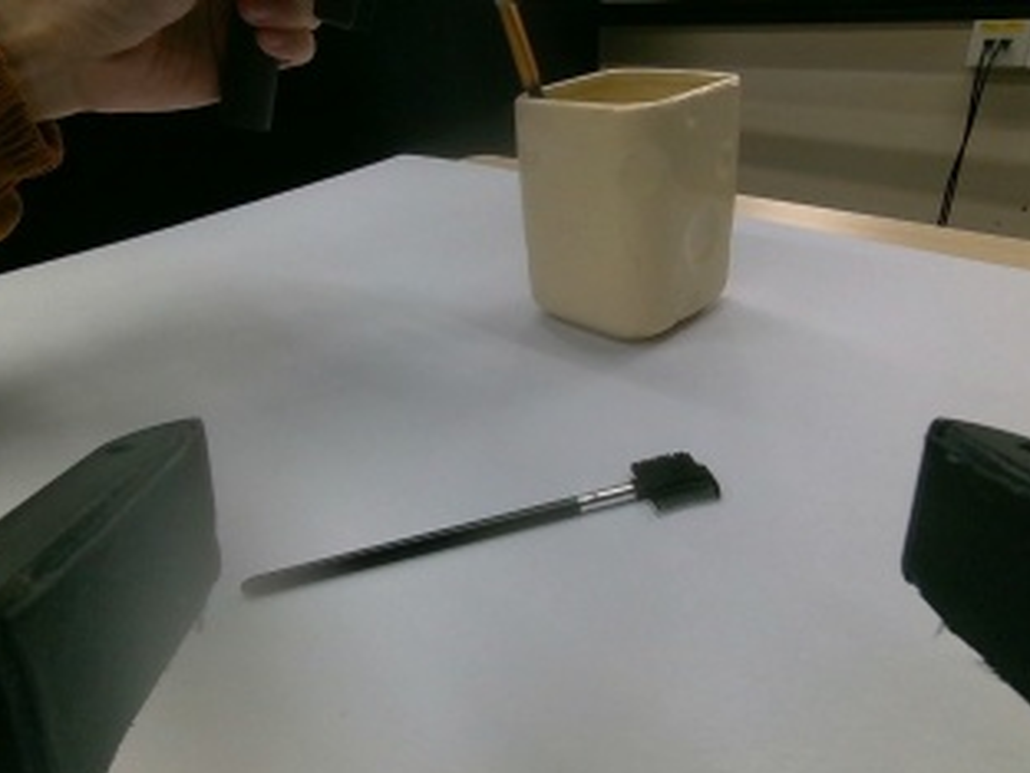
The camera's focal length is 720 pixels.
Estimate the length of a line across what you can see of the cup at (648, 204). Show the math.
True size ≈ 9.7 cm
Opposite edges: (523, 204), (731, 204)
Size in the image = 731 - 523 = 208 px
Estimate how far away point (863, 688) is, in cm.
18.1
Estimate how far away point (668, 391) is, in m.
0.31
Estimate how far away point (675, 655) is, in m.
0.20
